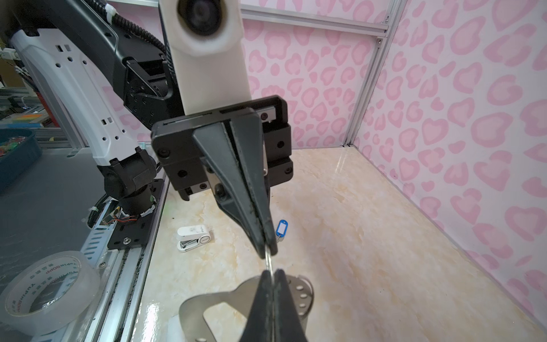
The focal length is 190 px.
point 356,12 ↔ point 488,318 distance (inches): 31.6
shallower of point 188,36 and point 99,256: point 188,36
point 397,162 range from camera (inches): 26.3
point 424,260 z distance from camera (inches): 17.3
depth of point 488,318 (inches): 14.1
